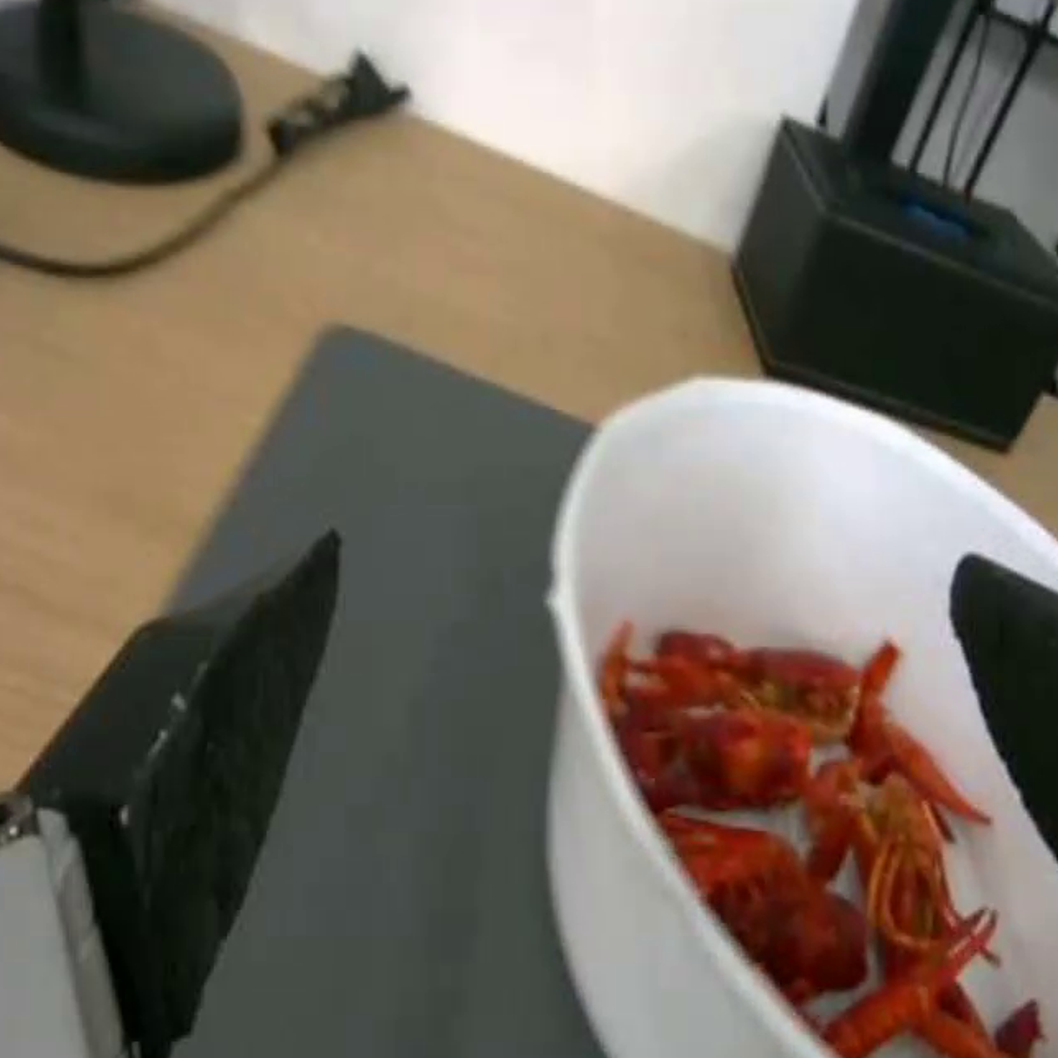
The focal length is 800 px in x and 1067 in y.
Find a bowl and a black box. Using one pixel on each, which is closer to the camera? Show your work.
Bowl: pixel (749, 512), depth ≈ 34.2 cm
Black box: pixel (897, 295), depth ≈ 51.9 cm
Compare the depths: 34.2 < 51.9
Closer to the camera: bowl
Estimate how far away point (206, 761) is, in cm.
9.3
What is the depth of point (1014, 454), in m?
0.602
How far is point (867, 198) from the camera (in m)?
0.530
